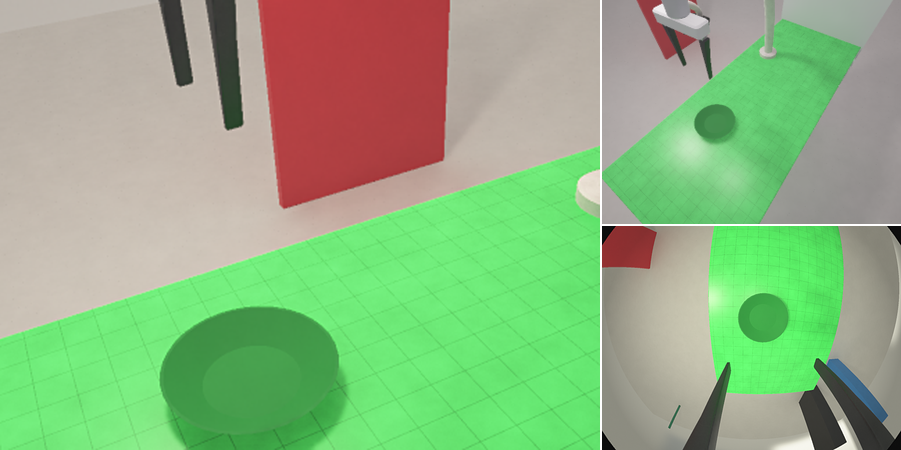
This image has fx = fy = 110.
1. How far would I have to move to get from the plate at pixel (x=763, y=317) to the spot at pixel (x=689, y=356) in a straight line?
a. 73.2 centimeters
b. 146.0 centimeters
c. 291.1 centimeters
b. 146.0 centimeters
2. How far would I have to move to get from the spot at pixel (x=741, y=313) to the spot at pixel (x=767, y=343) in a straight line?
a. 14.0 centimeters
b. 6.8 centimeters
a. 14.0 centimeters
3. How far would I have to move to get from the spot at pixel (x=720, y=236) to the spot at pixel (x=829, y=409) in a straight line?
a. 124.2 centimeters
b. 42.5 centimeters
c. 72.7 centimeters
d. 212.3 centimeters
d. 212.3 centimeters
4. How far would I have to move to get from the spot at pixel (x=803, y=398) to the spot at pixel (x=671, y=364) in a straight line?
a. 246.7 centimeters
b. 121.6 centimeters
c. 500.8 centimeters
a. 246.7 centimeters
5. Looking at this photo, what's the depth of the plate at pixel (x=763, y=317)?
a. 22.8 centimeters
b. 34.2 centimeters
c. 10.2 centimeters
d. 15.2 centimeters
b. 34.2 centimeters
6. I need to know which of the spot at pixel (x=720, y=236) and the spot at pixel (x=803, y=398) is farther from the camera.
a. the spot at pixel (x=720, y=236)
b. the spot at pixel (x=803, y=398)
b. the spot at pixel (x=803, y=398)
7. Is the spot at pixel (x=767, y=343) nearer the camera than the spot at pixel (x=829, y=409) is?
a. No
b. Yes
b. Yes
